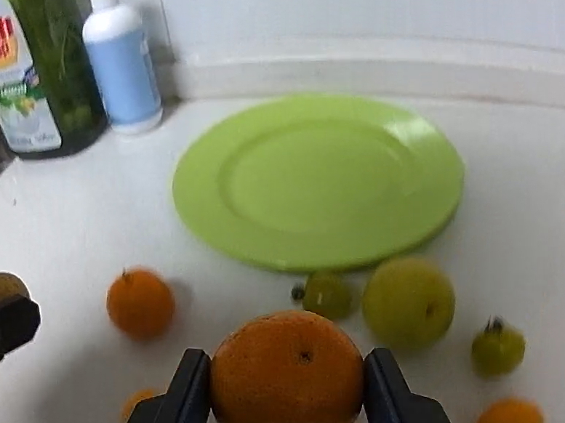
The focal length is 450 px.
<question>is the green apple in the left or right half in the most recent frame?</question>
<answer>right</answer>
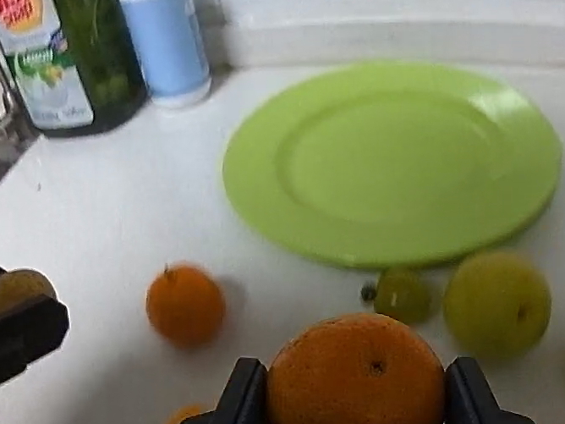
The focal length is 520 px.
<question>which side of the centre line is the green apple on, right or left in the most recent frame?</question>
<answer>right</answer>
